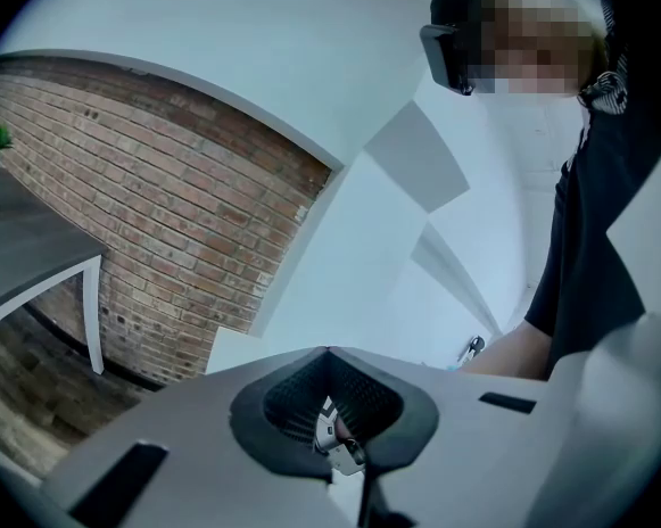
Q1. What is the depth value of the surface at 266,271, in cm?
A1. 65.8 cm

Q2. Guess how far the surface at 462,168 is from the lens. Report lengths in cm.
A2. 47.3 cm

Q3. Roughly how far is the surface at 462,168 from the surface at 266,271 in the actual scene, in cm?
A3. 81.9 cm

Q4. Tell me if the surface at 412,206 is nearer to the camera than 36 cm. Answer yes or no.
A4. no

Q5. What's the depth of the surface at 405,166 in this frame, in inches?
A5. 19.9 in

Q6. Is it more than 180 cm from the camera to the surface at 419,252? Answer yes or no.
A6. no

